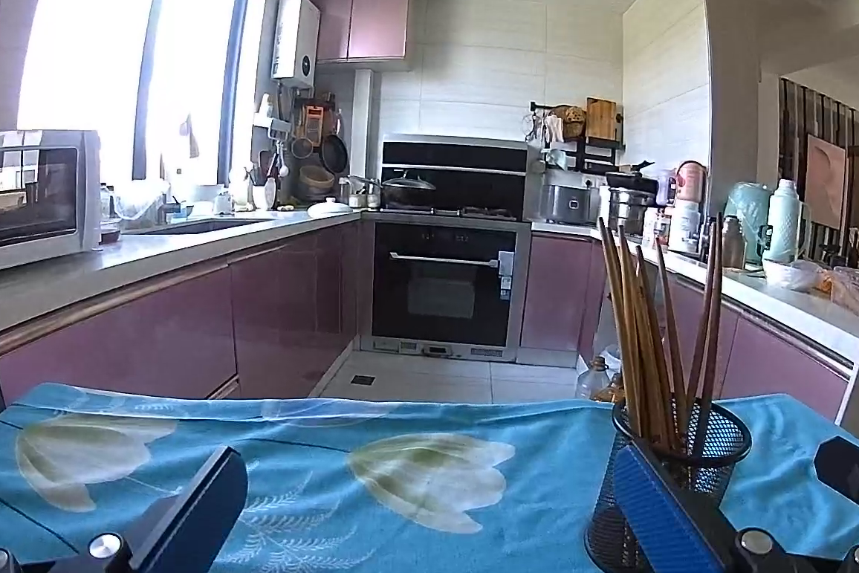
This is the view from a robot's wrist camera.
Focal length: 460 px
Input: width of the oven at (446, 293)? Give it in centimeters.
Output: 81.3 cm
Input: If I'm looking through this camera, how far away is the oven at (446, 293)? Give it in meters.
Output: 2.483 m
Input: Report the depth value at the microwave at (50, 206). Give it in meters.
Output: 0.615 m
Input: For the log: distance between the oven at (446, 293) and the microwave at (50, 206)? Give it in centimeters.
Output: 203.3 cm
